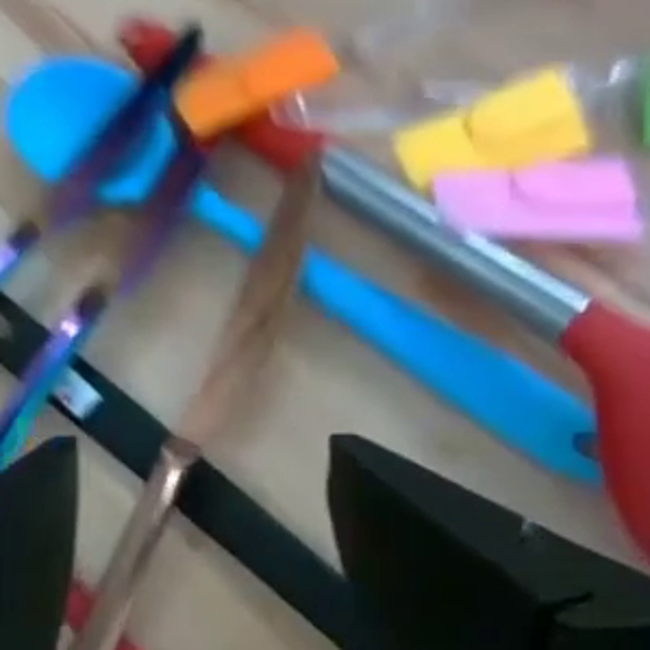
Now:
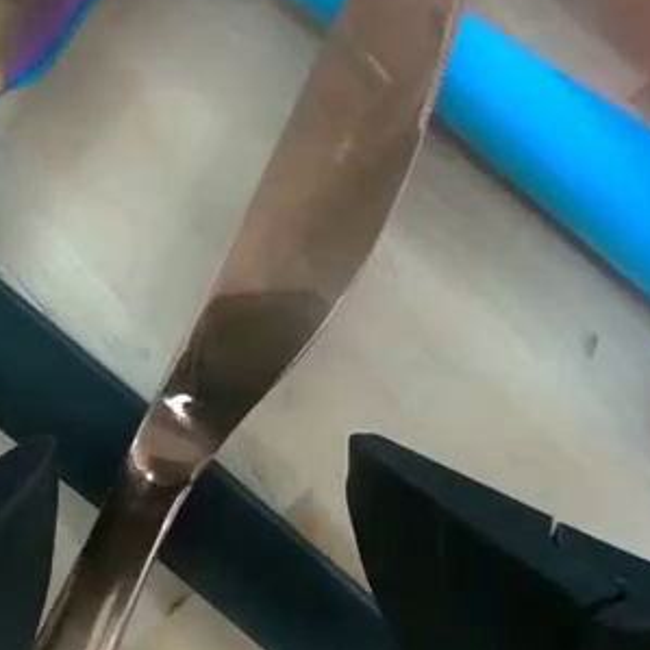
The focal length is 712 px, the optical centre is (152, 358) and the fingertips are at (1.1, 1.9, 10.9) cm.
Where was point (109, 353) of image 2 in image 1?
[166, 418]
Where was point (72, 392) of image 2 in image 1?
[149, 438]
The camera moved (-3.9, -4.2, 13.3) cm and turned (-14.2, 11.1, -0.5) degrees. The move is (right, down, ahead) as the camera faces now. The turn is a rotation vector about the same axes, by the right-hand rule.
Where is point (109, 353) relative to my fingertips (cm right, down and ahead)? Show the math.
In image 1: (166, 418)
Lens distortion: small
Without the rotation = (166, 418) rotated by (14.2, -11.1, 0.5) degrees = (26, 239)
Disparity in y = 239 - 353 = -114 px
Pixels from centre = 239 - 358 = -119 px
Depth = (focal length × move down - pixels from centre × move ahead) / disparity = (712 × (-4.2) - (-119) × 13.3) / (-114) = (-2990.4 - (-1582.7)) / (-114) = -1407.7 / (-114) = 12.3 cm
Right of the camera = (x - centre x) × depth / focal length = (109 - 152) × 12.3 / 712 = -0.7 cm
Down from the camera = (y - centre y) × depth / focal length = (353 - 358) × 12.3 / 712 = -0.1 cm
From the fingertips = (right, down, depth) - fingertips = (-0.7, -0.1, 12.3) - (1.1, 1.9, 10.9) = (-1.8, -2.0, 1.4) cm
Would closing now pinch that exact spot? no
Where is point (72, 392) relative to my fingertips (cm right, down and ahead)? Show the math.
In image 1: (149, 438)
Lens distortion: small
Without the rotation = (149, 438) rotated by (14.2, -11.1, 0.5) degrees = (8, 259)
Disparity in y = 259 - 392 = -133 px
Pixels from centre = 259 - 358 = -99 px
Depth = (focal length × move down - pixels from centre × move ahead) / disparity = (712 × (-4.2) - (-99) × 13.3) / (-133) = (-2990.4 - (-1316.7)) / (-133) = -1673.7 / (-133) = 12.6 cm
Right of the camera = (x - centre x) × depth / focal length = (72 - 152) × 12.6 / 712 = -1.4 cm
Down from the camera = (y - centre y) × depth / focal length = (392 - 358) × 12.6 / 712 = 0.6 cm
From the fingertips = (right, down, depth) - fingertips = (-1.4, 0.6, 12.6) - (1.1, 1.9, 10.9) = (-2.5, -1.3, 1.7) cm
Would closing now pinch that exact spot? no
